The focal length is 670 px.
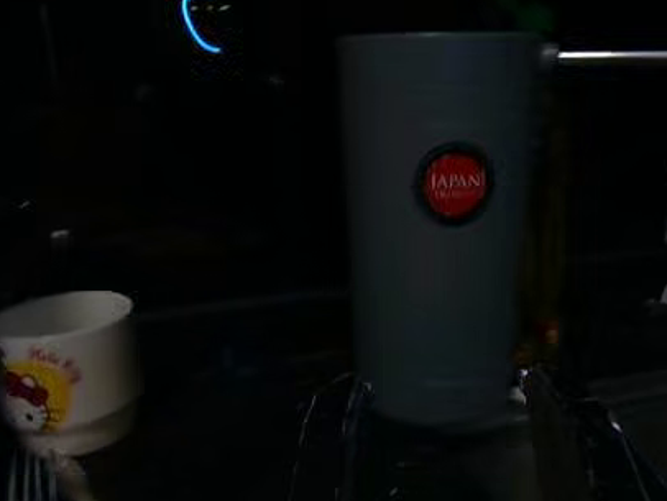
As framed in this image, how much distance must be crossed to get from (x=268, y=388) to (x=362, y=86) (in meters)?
0.224

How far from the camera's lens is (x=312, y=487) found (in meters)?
0.079

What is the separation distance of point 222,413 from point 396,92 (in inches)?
9.33

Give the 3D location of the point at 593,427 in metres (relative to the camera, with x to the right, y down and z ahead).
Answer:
(0.034, 0.023, 0.083)

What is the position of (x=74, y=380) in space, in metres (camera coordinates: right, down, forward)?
(-0.145, 0.073, 0.392)

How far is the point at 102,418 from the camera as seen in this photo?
1.335 feet

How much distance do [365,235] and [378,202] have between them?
26 millimetres

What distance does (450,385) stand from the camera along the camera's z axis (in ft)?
1.360

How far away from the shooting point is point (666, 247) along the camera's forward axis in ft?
1.835

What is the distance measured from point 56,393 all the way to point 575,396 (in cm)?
35.8

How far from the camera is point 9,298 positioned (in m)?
0.473

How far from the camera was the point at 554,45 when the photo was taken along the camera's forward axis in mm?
389

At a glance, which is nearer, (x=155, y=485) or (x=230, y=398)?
(x=155, y=485)

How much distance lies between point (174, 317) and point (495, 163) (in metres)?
0.253

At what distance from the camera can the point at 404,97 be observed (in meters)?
0.371

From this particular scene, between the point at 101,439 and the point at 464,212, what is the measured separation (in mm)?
254

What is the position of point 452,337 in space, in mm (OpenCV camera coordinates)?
(75, 54, 407)

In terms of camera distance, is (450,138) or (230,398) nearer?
(450,138)

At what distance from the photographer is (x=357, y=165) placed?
40.2cm

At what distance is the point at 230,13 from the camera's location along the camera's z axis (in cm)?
46.3
